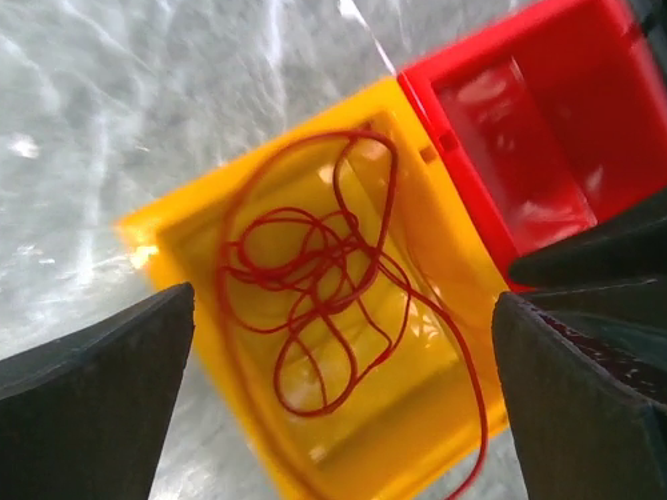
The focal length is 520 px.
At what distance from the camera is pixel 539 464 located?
0.11 meters

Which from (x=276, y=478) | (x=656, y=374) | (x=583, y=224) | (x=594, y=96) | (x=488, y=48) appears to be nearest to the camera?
(x=656, y=374)

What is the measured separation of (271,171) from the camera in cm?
20.5

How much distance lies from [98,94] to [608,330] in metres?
0.24

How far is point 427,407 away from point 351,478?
0.05 meters

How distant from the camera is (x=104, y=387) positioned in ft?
0.33

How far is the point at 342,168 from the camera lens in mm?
276

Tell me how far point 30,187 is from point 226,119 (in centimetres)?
9.6

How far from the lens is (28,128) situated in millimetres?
247

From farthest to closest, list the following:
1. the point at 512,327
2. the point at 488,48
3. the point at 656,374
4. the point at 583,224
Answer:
the point at 583,224 > the point at 488,48 > the point at 512,327 > the point at 656,374

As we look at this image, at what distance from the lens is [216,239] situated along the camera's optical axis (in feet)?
0.84

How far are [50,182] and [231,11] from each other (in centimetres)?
12.3

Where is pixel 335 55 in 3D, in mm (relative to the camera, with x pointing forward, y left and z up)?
(281, -1, 106)

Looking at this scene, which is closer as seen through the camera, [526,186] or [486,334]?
[486,334]

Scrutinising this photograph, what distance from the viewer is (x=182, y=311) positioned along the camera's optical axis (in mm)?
143

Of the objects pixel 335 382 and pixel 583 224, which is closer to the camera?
pixel 335 382

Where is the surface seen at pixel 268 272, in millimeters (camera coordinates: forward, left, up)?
(262, 32, -11)

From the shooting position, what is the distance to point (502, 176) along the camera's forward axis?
301 mm

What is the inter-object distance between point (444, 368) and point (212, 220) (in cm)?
16.1

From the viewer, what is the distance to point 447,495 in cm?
29.3

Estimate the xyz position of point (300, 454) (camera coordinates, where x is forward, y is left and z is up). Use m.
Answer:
(0.264, 0.016, -0.102)

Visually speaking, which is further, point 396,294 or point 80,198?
point 396,294

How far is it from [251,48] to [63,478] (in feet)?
0.76
